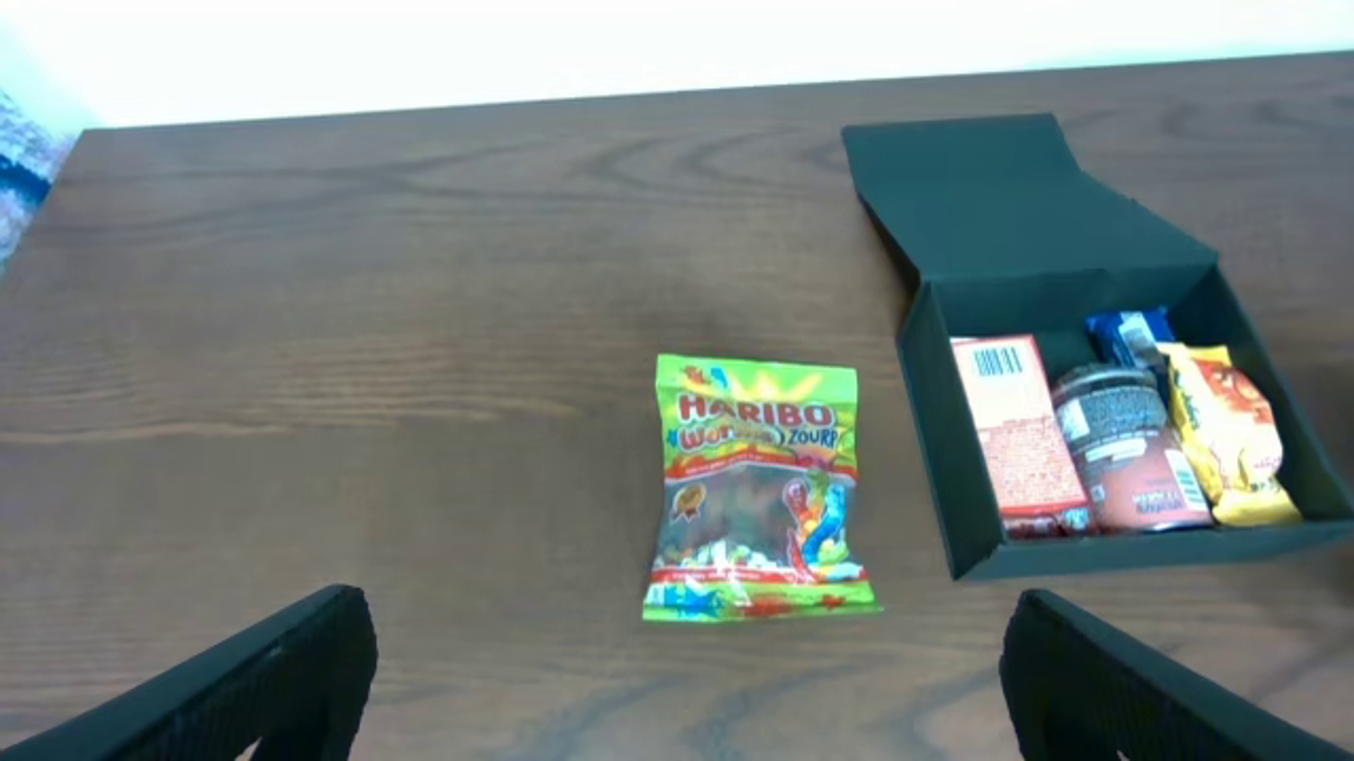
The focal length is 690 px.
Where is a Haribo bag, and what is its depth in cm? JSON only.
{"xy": [754, 561], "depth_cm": 41.3}
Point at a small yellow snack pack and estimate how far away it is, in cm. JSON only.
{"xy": [1219, 409], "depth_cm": 40.0}
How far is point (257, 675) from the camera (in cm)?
7.1
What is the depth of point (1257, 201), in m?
0.575
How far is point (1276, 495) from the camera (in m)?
0.397
